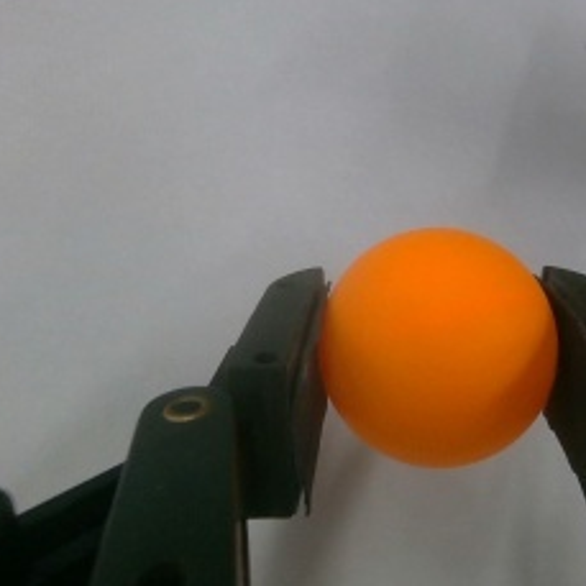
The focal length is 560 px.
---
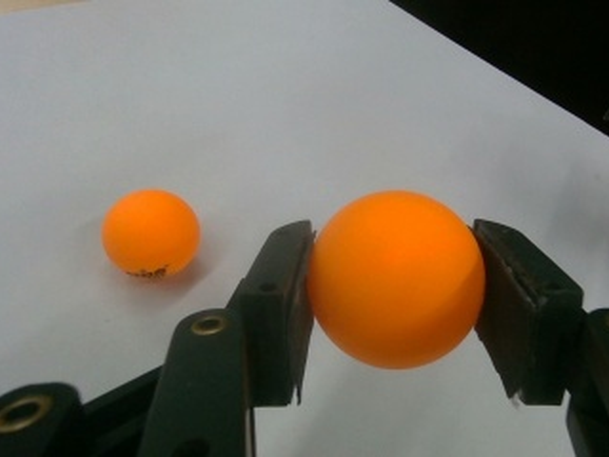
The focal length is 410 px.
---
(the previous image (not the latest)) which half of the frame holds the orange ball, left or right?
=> right
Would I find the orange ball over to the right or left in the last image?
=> right
